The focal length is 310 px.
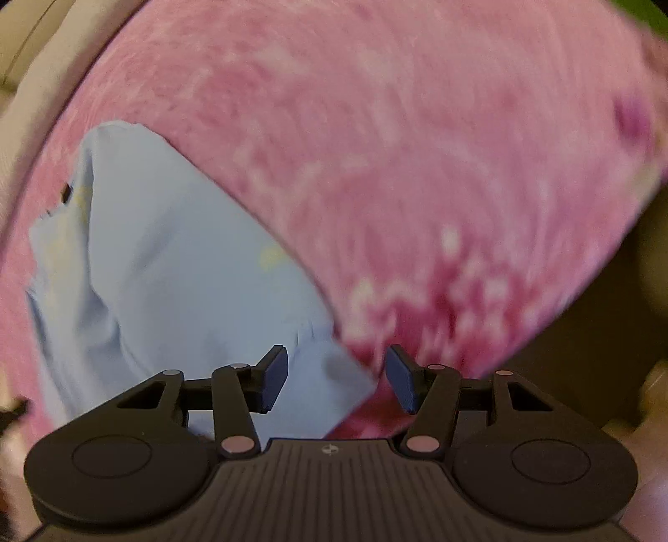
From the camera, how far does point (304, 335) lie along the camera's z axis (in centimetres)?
19.1

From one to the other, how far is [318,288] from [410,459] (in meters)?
0.155

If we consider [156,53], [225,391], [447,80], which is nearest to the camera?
[225,391]

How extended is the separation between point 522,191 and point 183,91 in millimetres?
376

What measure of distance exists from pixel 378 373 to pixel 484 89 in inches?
8.55

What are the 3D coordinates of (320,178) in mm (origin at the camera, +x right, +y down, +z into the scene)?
(-8, -76, 219)

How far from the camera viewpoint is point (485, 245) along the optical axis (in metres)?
0.174

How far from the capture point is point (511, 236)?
16.8 centimetres

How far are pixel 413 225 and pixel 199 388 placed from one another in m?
0.156

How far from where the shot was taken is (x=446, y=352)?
0.598 ft

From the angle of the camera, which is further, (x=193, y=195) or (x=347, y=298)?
(x=193, y=195)

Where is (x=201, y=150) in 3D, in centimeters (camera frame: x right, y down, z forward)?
(-12.8, -13.0, 26.9)

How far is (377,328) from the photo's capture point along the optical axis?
0.196m

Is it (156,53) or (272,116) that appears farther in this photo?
(156,53)

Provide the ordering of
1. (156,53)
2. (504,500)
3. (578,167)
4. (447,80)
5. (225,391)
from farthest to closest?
(156,53), (447,80), (578,167), (225,391), (504,500)

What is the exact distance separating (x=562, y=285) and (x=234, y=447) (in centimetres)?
19.7

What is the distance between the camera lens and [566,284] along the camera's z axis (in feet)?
0.512

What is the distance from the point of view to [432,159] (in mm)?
189

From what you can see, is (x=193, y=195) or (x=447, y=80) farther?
(x=193, y=195)

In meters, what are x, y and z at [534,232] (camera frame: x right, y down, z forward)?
(0.127, -0.031, 0.163)

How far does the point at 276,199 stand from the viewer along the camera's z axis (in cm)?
23.1

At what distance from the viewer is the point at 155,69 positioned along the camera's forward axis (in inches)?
13.15

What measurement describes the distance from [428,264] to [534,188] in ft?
0.292
